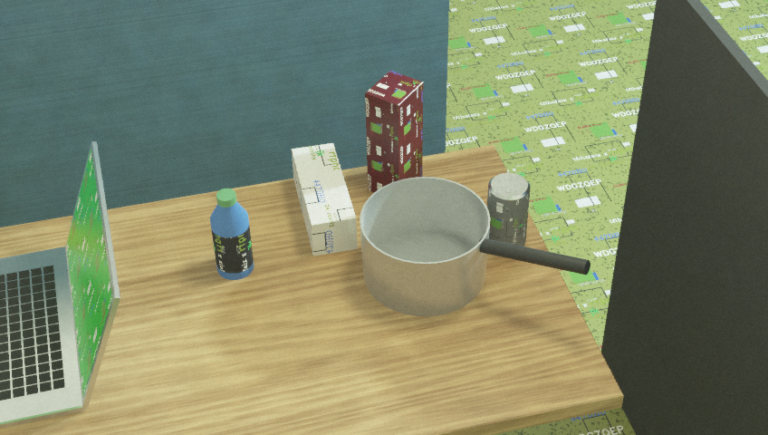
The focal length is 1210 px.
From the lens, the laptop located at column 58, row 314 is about 1.85 m away.
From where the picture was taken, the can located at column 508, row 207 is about 1.89 m away.
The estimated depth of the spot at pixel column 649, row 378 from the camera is 2.40 m.
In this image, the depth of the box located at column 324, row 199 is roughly 1.96 m.
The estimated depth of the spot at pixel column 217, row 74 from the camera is 2.32 m.
